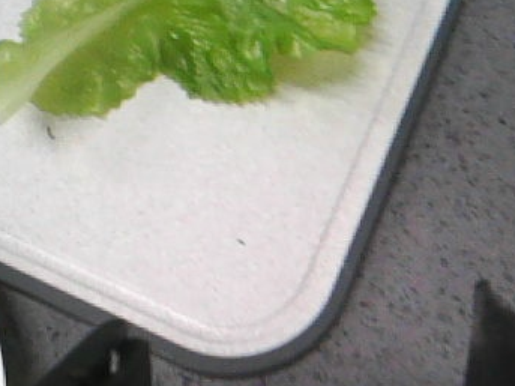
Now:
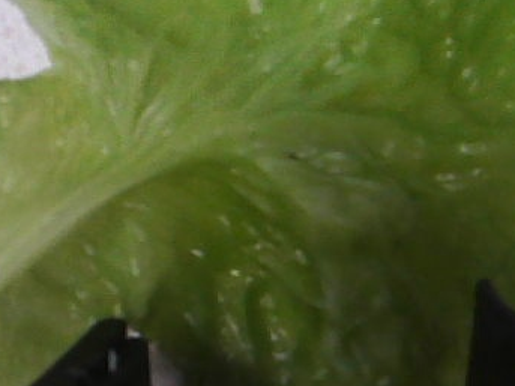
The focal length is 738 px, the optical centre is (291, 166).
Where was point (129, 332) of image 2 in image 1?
on the gripper
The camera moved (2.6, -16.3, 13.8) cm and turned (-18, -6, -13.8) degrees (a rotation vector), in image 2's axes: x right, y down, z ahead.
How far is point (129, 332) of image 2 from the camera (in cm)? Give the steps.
In image 1: it moves with the camera, so can't triangulate
Estimated depth ≈ 10.6 cm
